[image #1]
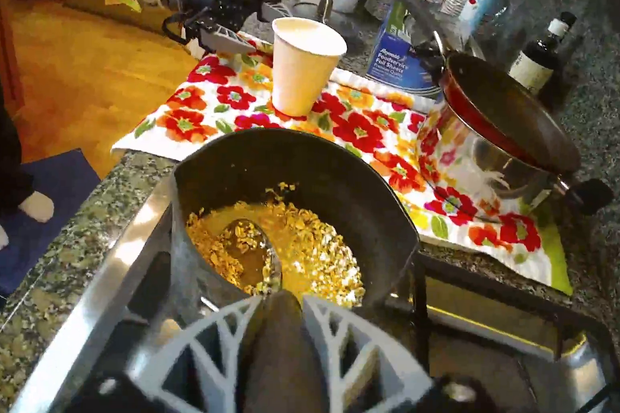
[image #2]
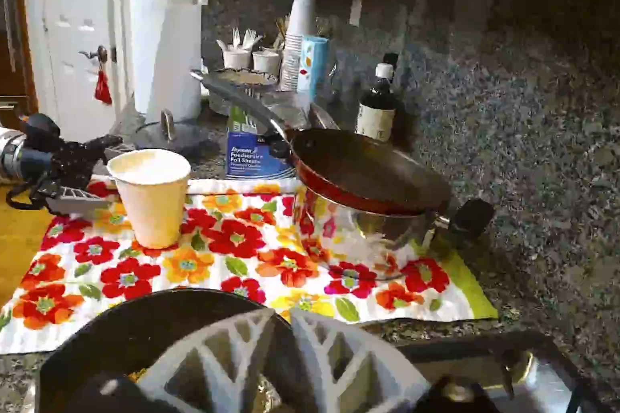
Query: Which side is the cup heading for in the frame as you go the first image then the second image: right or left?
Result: Left
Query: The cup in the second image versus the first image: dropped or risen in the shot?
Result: Dropped
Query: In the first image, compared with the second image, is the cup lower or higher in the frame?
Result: Higher
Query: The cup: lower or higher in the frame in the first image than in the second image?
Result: Higher
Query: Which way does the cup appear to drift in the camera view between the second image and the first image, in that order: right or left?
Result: Right
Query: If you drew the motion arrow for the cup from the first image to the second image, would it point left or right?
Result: Left
